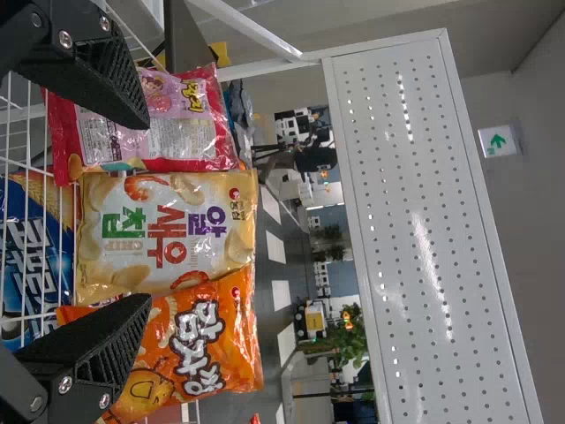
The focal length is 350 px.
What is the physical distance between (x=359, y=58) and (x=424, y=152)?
0.174 m

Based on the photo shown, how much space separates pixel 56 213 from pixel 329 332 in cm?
734.5

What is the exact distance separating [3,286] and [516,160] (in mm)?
2741

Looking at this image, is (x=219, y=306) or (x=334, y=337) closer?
(x=219, y=306)

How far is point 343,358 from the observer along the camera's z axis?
6.893 meters

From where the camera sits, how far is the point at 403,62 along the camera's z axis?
512 mm

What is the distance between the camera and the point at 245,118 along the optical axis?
1.878m

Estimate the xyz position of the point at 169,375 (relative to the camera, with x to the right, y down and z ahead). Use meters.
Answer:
(-0.139, 0.198, 0.412)

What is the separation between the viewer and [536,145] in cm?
220.5

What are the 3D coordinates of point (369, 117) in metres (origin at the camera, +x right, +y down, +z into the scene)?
(0.121, -0.134, 0.506)

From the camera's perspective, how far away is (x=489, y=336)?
0.434m

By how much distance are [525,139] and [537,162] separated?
18.6 cm

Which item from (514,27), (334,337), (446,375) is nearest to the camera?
(446,375)

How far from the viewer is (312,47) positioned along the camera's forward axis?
1.979m

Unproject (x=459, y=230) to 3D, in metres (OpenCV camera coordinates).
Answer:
(0.230, 0.028, 0.461)

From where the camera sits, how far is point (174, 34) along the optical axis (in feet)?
4.598

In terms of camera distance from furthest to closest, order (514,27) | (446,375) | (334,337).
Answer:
(334,337)
(514,27)
(446,375)

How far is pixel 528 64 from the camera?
2222 mm

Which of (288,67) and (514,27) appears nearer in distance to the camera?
(288,67)

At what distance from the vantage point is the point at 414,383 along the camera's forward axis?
43.4 cm

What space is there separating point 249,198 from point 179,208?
4.00 inches

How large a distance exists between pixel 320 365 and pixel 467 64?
20.587 feet

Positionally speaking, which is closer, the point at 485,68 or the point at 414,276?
the point at 414,276
